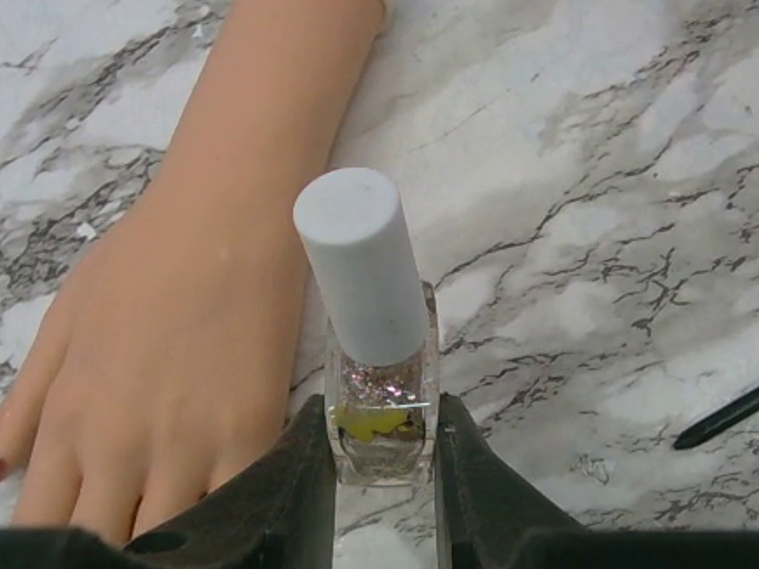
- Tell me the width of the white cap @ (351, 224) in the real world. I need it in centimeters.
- 1.5 centimeters
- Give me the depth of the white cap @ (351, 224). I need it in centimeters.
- 9.4 centimeters
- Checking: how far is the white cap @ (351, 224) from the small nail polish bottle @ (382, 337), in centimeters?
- 2.2 centimeters
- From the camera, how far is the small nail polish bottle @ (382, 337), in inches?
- 4.3 inches
